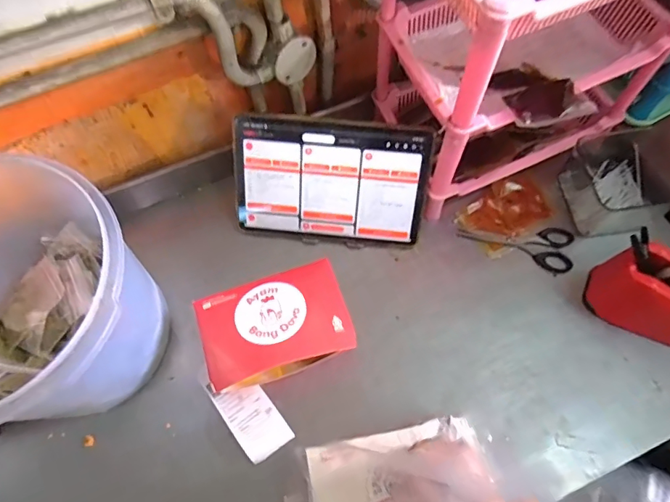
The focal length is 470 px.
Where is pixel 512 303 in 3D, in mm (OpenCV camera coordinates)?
(238, 71, 626)

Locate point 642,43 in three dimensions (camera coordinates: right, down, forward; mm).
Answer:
(365, -247, 553)

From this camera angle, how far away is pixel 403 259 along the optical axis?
65.3 centimetres

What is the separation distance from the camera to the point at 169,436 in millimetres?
565

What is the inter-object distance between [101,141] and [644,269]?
2.232 feet

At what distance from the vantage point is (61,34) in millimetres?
477

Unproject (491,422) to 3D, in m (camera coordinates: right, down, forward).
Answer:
(0.188, 0.207, 0.562)

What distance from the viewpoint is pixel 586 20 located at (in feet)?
2.026

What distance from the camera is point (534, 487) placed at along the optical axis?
51.8 cm

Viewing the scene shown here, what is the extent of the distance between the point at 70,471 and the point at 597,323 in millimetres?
677

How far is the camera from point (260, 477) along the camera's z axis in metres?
0.537

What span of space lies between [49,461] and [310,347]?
34.1 centimetres

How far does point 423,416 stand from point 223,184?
436 millimetres

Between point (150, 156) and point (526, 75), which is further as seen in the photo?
point (150, 156)

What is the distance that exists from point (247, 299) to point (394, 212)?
228mm

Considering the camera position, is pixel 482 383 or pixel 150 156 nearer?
pixel 482 383

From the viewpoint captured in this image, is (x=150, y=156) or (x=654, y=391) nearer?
(x=654, y=391)

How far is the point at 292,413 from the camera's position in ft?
1.859

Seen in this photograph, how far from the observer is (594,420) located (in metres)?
0.549

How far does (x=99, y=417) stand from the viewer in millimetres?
577

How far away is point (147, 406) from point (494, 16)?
564 millimetres
